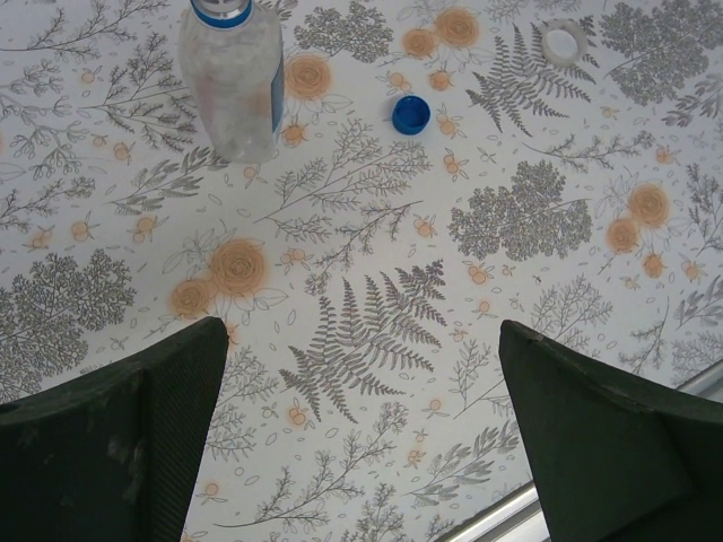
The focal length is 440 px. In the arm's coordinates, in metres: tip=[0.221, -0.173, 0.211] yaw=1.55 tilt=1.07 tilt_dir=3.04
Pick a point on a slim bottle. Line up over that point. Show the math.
Slim bottle: at (233, 73)
Going straight down, the gripper lands at: (327, 345)
Error right in the picture ≈ -0.061 m
Error up in the picture ≈ 0.142 m
Picture right, in the arm's axes = (cos(yaw), sin(yaw)) = (cos(1.55), sin(1.55)) = (0.021, 1.000)
Picture up, in the arm's axes = (-sin(yaw), cos(yaw)) = (-1.000, 0.021)
Move = error right × picture right + error up × picture up = -0.061 × (0.021, 1.000) + 0.142 × (-1.000, 0.021) = (-0.143, -0.058) m
Target = tip + move = (0.221, -0.173) + (-0.143, -0.058) = (0.078, -0.231) m
Length of the move = √((-0.143)² + (-0.058)²) = 0.154 m
Lined up before moving (within 0.02 m)? 0.154 ≥ 0.02, so no
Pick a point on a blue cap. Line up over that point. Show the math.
Blue cap: at (409, 114)
Going straight down, the gripper lands at: (327, 345)
Error right in the picture ≈ 0.065 m
Error up in the picture ≈ 0.194 m
Picture right, in the arm's axes = (cos(yaw), sin(yaw)) = (cos(1.55), sin(1.55)) = (0.021, 1.000)
Picture up, in the arm's axes = (-sin(yaw), cos(yaw)) = (-1.000, 0.021)
Move = error right × picture right + error up × picture up = 0.065 × (0.021, 1.000) + 0.194 × (-1.000, 0.021) = (-0.193, 0.069) m
Target = tip + move = (0.221, -0.173) + (-0.193, 0.069) = (0.028, -0.104) m
Length of the move = √((-0.193)² + 0.069²) = 0.205 m
Lined up before moving (within 0.02 m)? 0.205 ≥ 0.02, so no
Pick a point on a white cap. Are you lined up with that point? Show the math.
White cap: at (562, 41)
Going straight down, the gripper lands at: (327, 345)
Error right in the picture ≈ 0.214 m
Error up in the picture ≈ 0.284 m
Picture right, in the arm's axes = (cos(yaw), sin(yaw)) = (cos(1.55), sin(1.55)) = (0.021, 1.000)
Picture up, in the arm's axes = (-sin(yaw), cos(yaw)) = (-1.000, 0.021)
Move = error right × picture right + error up × picture up = 0.214 × (0.021, 1.000) + 0.284 × (-1.000, 0.021) = (-0.280, 0.220) m
Target = tip + move = (0.221, -0.173) + (-0.280, 0.220) = (-0.059, 0.047) m
Length of the move = √((-0.280)² + 0.220²) = 0.356 m
Lined up (within 0.02 m)? 0.356 ≥ 0.02, so no
